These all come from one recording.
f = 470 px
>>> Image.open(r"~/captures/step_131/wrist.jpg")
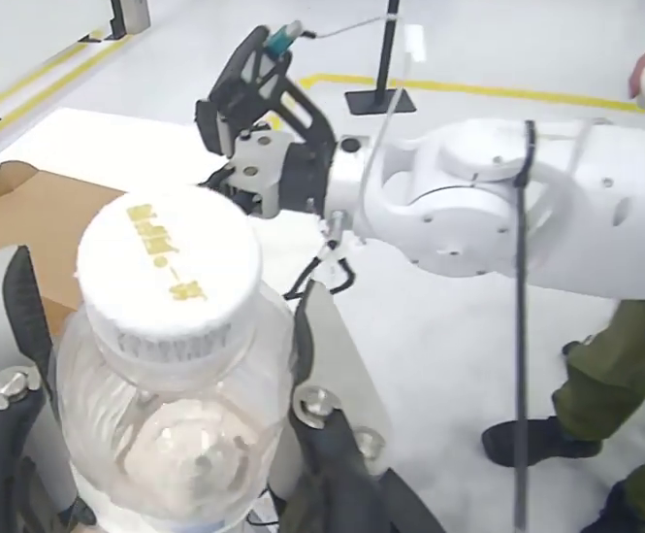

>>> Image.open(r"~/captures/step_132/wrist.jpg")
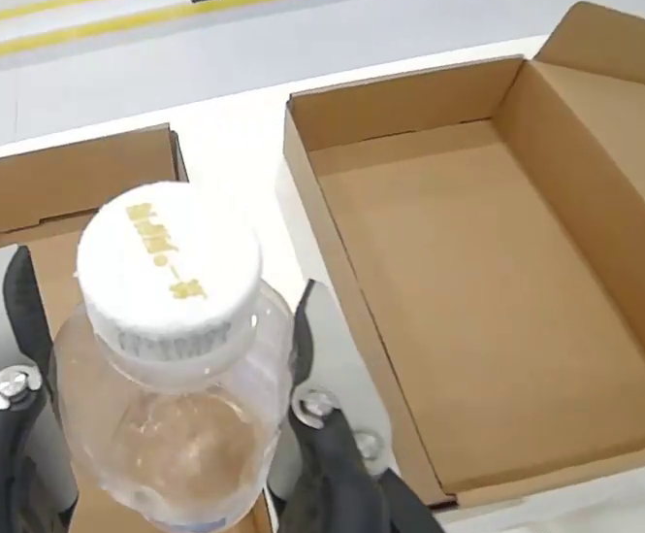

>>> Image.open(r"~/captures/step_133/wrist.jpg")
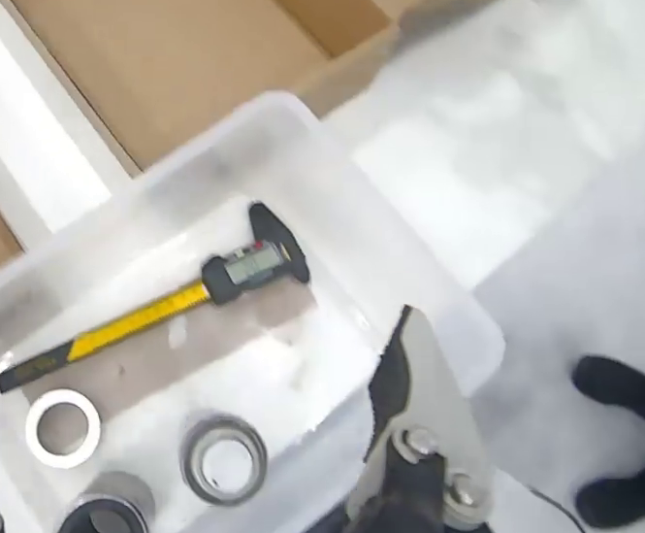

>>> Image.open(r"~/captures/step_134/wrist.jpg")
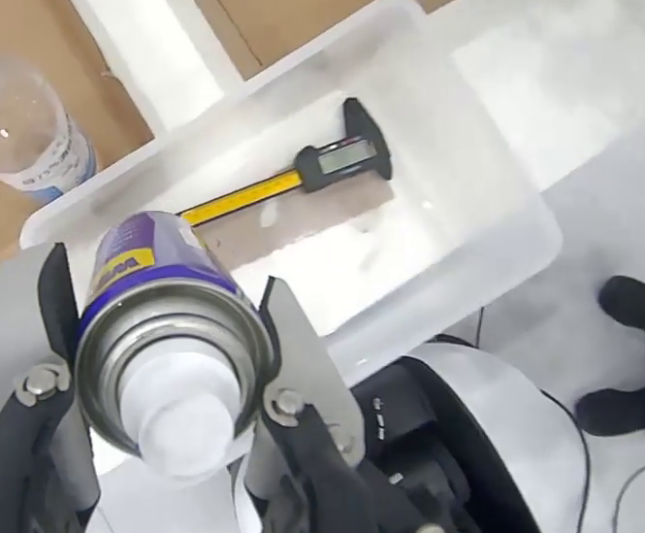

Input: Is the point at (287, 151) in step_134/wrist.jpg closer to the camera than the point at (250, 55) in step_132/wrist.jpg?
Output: Yes.
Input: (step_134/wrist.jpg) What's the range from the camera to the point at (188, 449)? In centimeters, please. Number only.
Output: 8.8
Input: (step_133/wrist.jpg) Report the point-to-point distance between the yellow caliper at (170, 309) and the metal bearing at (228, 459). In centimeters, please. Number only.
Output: 13.1
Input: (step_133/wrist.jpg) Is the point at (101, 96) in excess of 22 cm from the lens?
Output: Yes.
